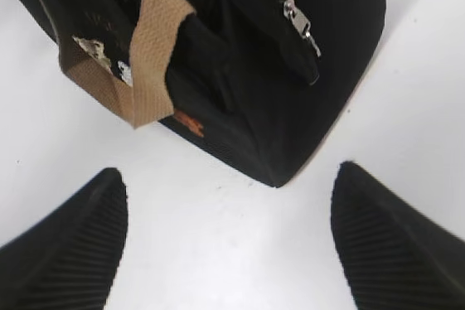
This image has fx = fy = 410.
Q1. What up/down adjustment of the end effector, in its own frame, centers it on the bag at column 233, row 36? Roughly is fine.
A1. 2 cm up

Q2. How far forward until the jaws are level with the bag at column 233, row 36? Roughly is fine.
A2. 11 cm

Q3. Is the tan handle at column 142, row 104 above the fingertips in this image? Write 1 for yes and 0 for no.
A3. 1

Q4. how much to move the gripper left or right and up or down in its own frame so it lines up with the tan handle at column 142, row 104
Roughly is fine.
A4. 6 cm left, then 4 cm down

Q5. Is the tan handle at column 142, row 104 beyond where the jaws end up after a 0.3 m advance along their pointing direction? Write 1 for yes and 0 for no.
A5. 0

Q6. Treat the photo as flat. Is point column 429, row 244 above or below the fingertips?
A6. below

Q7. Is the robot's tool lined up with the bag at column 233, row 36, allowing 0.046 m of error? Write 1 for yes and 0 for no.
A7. 1

